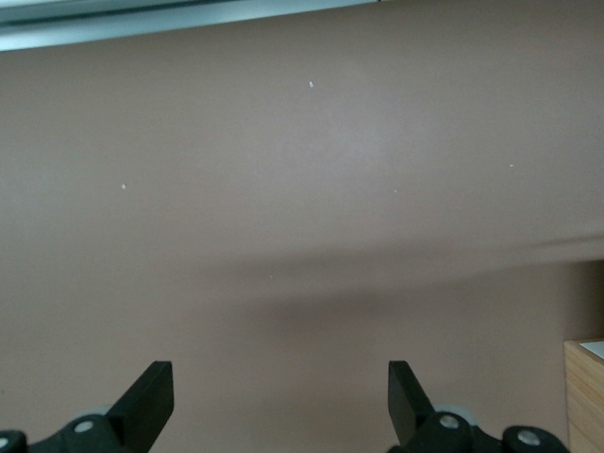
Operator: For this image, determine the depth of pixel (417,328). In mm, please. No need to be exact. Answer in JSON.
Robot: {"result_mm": 543}
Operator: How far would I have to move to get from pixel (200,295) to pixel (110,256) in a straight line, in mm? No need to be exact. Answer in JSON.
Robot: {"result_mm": 153}
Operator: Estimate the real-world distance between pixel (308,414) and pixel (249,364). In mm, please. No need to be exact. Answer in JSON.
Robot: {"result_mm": 121}
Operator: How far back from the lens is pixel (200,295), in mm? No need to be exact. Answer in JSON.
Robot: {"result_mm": 561}
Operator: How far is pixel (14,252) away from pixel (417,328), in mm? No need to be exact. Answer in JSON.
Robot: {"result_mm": 638}
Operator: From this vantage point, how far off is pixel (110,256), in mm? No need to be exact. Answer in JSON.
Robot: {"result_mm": 564}
